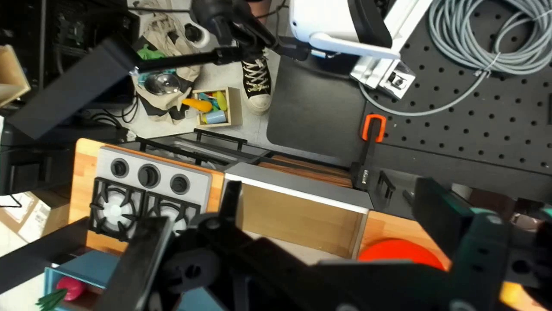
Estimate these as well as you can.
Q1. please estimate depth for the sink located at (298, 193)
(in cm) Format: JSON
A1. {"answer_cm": 77.5}

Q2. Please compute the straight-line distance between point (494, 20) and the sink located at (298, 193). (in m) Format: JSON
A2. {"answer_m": 0.505}

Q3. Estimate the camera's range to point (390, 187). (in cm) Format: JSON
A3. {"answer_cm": 85.1}

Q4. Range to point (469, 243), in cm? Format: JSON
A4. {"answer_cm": 8.9}

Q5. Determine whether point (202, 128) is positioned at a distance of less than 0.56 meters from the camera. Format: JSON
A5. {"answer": false}

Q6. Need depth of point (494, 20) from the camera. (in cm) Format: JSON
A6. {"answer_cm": 41.9}

